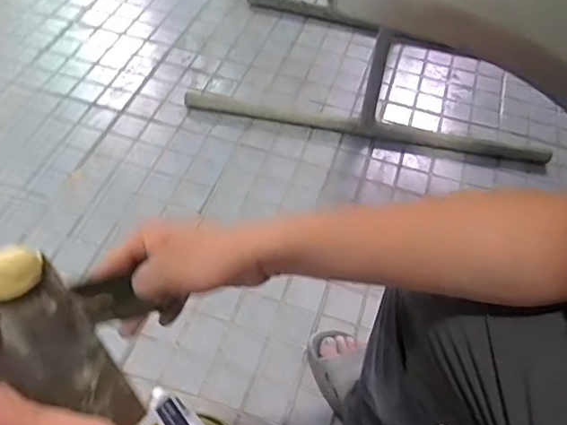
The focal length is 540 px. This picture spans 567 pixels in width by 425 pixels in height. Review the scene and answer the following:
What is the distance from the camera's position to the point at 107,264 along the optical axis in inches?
15.60

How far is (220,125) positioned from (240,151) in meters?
0.096

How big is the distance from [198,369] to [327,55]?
111.4 cm

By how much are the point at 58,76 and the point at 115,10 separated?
1.325 ft

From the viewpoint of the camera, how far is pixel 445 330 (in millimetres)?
465

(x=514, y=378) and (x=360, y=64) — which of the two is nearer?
(x=514, y=378)

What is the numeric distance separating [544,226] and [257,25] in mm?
1521

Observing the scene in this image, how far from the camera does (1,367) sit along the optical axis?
0.906 ft

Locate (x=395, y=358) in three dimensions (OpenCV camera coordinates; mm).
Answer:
(122, 159, 584)

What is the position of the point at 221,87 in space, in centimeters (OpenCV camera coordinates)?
(-17.5, -35.2, 155.4)

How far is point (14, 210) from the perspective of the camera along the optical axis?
1.191m

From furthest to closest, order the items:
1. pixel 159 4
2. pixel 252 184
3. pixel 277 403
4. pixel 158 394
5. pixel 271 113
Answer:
pixel 159 4 → pixel 271 113 → pixel 252 184 → pixel 277 403 → pixel 158 394

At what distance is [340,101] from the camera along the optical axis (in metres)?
1.552

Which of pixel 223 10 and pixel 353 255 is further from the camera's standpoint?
pixel 223 10

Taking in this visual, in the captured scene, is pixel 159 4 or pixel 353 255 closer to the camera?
pixel 353 255

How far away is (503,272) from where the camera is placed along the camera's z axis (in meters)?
0.416

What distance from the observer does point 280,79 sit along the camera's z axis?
5.366ft

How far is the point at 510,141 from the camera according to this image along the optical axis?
4.849ft

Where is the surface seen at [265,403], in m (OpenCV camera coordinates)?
(-0.032, 0.338, 0.945)

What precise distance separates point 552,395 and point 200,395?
0.646m

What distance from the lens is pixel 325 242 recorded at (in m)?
0.402

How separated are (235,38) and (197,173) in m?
0.624

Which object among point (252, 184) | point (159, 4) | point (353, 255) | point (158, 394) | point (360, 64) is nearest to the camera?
point (353, 255)
